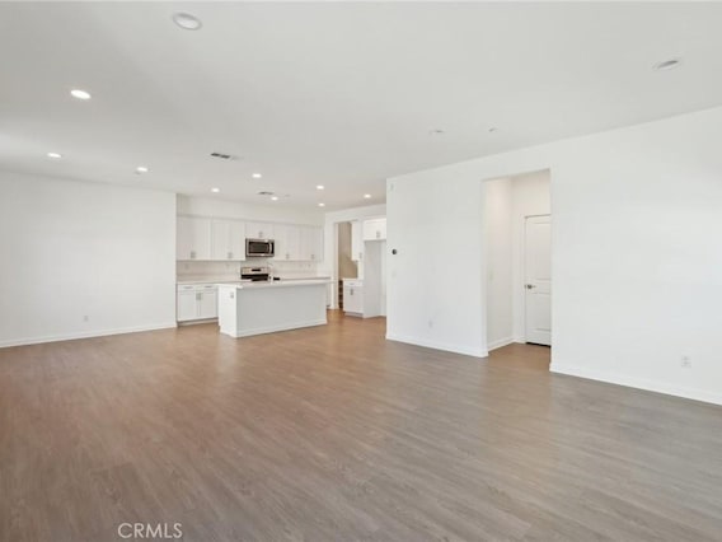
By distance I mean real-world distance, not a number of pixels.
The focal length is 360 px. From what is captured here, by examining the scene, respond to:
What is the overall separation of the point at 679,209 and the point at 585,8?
8.52 feet

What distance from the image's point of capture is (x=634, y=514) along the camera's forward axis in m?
1.94

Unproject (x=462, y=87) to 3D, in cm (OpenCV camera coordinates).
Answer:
(83, -151, 299)

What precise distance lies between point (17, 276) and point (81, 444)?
188 inches

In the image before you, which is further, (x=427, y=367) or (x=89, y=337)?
(x=89, y=337)

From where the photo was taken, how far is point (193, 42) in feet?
7.66

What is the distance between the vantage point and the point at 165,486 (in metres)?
2.15

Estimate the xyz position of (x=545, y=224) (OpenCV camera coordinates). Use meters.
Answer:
(2.98, -0.75, 5.89)

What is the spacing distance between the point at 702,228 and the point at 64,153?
7355mm

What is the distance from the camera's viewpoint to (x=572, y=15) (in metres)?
2.14

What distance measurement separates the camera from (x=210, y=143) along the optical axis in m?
4.33

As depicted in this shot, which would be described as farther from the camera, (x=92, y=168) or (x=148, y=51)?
(x=92, y=168)

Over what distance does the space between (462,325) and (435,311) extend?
0.49 m

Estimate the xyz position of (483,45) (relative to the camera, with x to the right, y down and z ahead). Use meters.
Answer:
(0.81, -1.49, 2.41)

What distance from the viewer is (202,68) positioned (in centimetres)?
265

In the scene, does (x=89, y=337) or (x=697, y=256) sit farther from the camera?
(x=89, y=337)

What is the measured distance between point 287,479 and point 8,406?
9.86 feet

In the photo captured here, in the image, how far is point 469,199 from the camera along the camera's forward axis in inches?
205

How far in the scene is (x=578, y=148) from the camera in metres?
4.24

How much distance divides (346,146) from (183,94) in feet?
6.46

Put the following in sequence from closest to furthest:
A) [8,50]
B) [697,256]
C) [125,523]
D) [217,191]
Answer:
[125,523], [8,50], [697,256], [217,191]

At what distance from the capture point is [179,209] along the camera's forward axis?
7.78 m

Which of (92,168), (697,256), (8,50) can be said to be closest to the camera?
(8,50)
